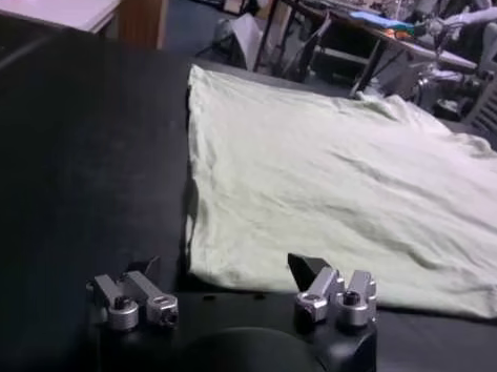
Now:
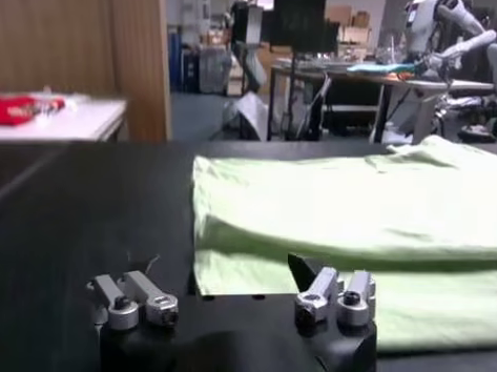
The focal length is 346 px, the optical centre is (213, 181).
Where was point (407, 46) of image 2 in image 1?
[415, 3]
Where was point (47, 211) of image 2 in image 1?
[45, 93]
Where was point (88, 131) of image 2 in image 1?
[81, 20]
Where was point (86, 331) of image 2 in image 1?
[83, 197]
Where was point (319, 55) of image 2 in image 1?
out of view
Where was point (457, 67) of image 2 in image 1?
[454, 38]
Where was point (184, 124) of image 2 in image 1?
[172, 32]
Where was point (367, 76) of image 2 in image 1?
[366, 26]
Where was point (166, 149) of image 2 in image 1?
[159, 57]
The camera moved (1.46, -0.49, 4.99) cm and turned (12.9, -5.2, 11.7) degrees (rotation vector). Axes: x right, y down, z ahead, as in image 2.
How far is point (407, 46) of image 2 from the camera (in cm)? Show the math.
Match in image 1: (415, 3)
Lens distortion: small
Corrected for the turn = (415, 3) rotated by (-12.9, 5.2, -11.7) degrees = (405, 49)
Shift in y = 49 − 46 = 3 px, too small to triangulate
Estimated depth ≈ 261.9 cm
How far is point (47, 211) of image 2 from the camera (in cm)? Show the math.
Match in image 1: (45, 93)
Lens distortion: small
Corrected for the turn = (45, 93) rotated by (-12.9, 5.2, -11.7) degrees = (79, 204)
Shift in x = 79 − 47 = 32 px
Pixels from centre = 79 − 213 = -134 px
Depth = (focal length × move right − pixels from centre × move ahead) / shift = (346 × 1.46 − (-134) × 4.99) / 32 = (505.16 − (-668.66)) / 32 = 1173.82 / 32 = 36.7 cm
